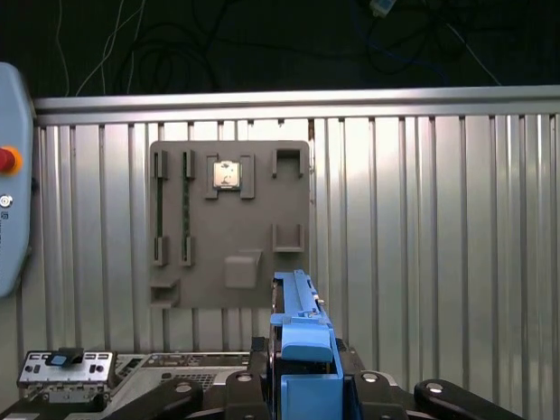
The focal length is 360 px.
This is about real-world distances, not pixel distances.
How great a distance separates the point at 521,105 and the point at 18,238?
662 mm

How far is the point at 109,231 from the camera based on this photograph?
0.468 metres

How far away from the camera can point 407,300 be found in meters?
0.464

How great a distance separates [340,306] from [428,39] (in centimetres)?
119.9

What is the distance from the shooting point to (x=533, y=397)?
46.3cm

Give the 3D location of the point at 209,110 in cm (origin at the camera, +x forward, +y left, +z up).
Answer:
(46.8, 9.3, 13.0)

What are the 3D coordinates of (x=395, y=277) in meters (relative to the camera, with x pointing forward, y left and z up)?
(0.465, -0.150, -0.089)

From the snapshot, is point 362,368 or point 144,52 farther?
point 144,52

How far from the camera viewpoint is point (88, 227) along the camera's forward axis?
468 mm

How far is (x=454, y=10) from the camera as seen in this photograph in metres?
1.285

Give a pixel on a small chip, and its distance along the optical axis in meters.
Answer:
(226, 173), 0.447 meters

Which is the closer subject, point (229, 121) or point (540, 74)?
point (229, 121)

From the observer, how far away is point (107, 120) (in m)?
0.467

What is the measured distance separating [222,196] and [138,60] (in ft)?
3.549

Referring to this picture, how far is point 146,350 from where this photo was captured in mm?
465

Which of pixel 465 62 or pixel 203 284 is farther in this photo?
pixel 465 62

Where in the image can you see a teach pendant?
[7, 219]

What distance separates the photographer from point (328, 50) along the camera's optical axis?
1287 millimetres

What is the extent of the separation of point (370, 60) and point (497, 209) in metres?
0.985
